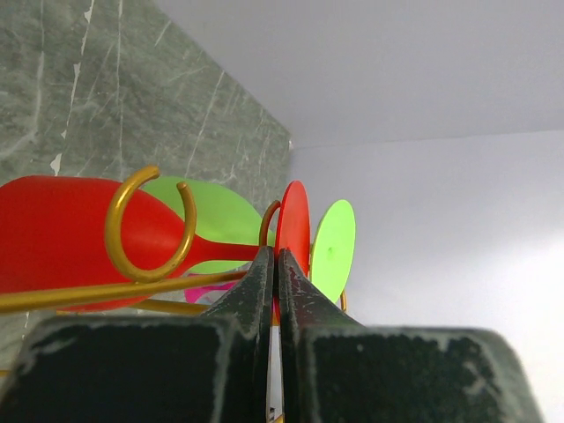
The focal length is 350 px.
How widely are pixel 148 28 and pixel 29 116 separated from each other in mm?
237

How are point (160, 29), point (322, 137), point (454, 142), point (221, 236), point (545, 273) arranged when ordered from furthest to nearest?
point (322, 137) → point (454, 142) → point (545, 273) → point (160, 29) → point (221, 236)

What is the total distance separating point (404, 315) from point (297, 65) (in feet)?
1.943

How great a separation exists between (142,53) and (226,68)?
207mm

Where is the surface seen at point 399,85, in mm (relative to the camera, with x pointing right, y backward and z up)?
(226, -655, 245)

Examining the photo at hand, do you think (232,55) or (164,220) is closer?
(164,220)

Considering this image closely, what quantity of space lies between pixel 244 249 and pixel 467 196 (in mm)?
763

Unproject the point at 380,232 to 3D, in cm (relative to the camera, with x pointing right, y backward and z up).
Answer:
(24.6, -85.7, -4.6)

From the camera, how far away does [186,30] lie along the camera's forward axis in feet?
1.907

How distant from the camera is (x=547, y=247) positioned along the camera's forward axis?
705mm

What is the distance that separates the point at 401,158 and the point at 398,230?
185 millimetres

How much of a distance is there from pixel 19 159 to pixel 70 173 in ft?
0.183

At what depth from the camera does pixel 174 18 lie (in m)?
0.557

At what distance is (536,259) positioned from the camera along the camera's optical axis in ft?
2.329

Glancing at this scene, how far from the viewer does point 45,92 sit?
0.383 meters

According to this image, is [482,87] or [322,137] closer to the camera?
[482,87]

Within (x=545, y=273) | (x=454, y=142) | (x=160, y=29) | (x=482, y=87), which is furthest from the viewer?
(x=454, y=142)

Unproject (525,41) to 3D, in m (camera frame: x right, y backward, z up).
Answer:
(0.361, -0.504, 0.254)

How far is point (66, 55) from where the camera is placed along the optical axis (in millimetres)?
404

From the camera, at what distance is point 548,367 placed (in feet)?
2.192

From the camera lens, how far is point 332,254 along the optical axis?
0.236 meters

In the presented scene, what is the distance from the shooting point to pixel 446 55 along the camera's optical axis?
55.6 centimetres

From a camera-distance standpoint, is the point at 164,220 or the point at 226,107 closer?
the point at 164,220
